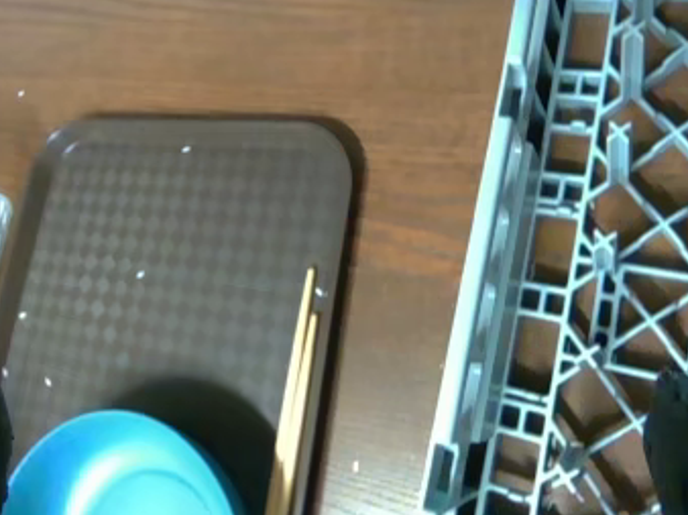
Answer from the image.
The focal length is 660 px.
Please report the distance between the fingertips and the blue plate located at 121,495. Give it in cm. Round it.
43 centimetres
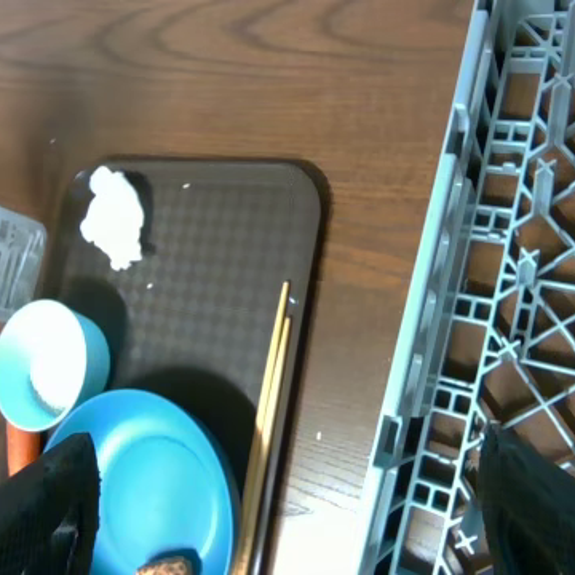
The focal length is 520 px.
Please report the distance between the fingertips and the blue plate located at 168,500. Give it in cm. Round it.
40 centimetres
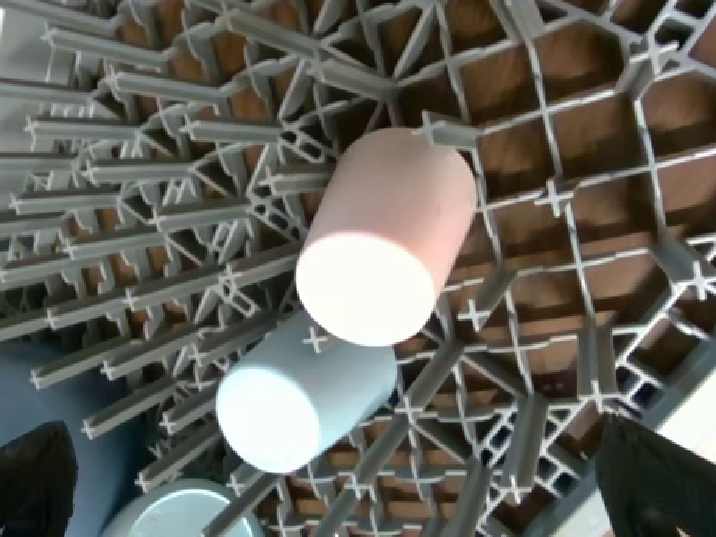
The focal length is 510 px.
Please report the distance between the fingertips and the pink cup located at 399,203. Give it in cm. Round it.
13 centimetres
